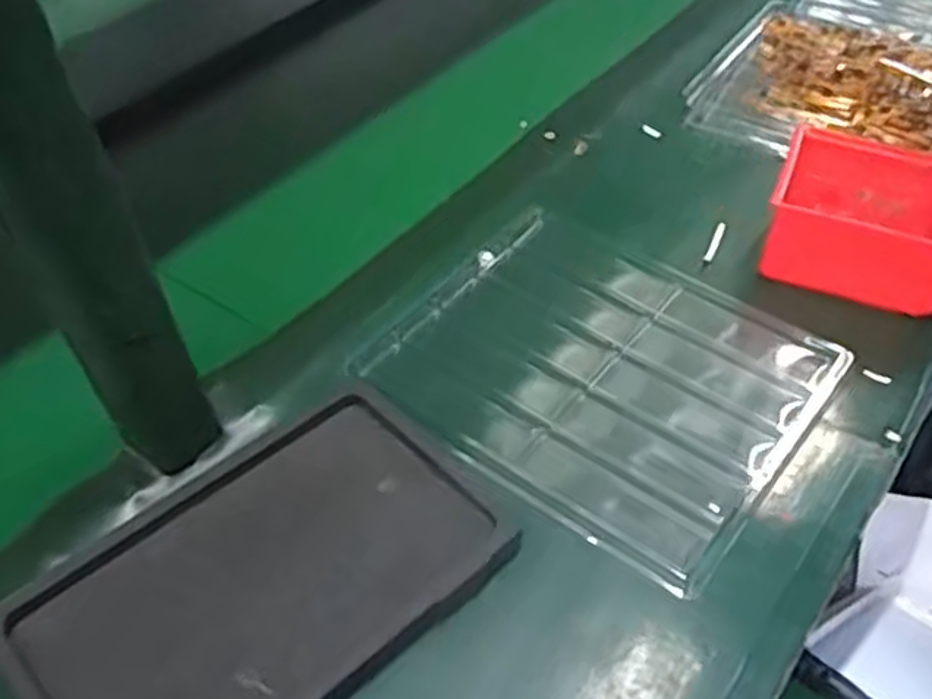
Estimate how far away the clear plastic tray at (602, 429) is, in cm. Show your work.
Endpoints: (453, 270), (777, 480)
Physical size ~ 26.3 cm
Apparent size = sqrt((777 - 453)**2 + (480 - 270)**2) = 386 px
Focal length ~ 860 px
Depth = focal length * physical size / apparent size = 860 * 26.3 / 386 = 58.6 cm
